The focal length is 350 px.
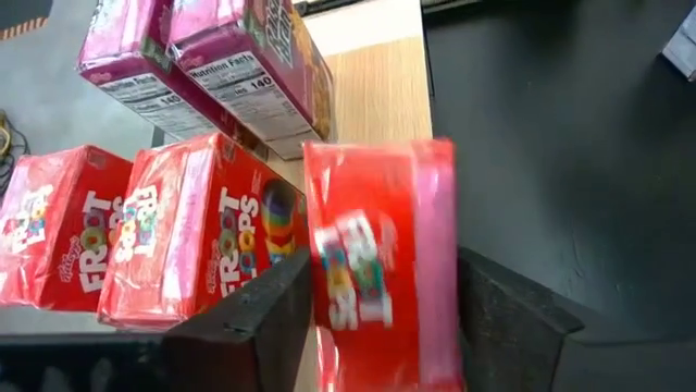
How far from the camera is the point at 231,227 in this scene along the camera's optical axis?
138 millimetres

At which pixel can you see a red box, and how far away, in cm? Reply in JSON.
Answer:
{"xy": [380, 271], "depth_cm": 9.4}

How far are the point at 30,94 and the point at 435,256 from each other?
9.502ft

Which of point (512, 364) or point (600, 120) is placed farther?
point (600, 120)

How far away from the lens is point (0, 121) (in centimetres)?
205.8

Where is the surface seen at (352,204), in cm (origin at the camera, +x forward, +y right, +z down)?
(9.5, 0.0, 0.1)

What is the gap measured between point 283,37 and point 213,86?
1.85 inches

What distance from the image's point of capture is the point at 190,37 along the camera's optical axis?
156 mm

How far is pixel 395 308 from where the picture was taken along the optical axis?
0.09 metres

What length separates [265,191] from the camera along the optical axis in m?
0.16

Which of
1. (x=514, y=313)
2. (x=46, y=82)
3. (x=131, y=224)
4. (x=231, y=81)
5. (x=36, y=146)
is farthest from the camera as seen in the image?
(x=46, y=82)

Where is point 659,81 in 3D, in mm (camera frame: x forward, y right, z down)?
(343, 304, -116)

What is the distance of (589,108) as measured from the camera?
1.162ft

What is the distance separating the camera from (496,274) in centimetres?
8.3

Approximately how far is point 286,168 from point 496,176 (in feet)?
0.72

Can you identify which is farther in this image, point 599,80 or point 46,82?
point 46,82

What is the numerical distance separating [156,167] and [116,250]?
3.5 cm

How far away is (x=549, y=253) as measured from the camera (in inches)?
12.75
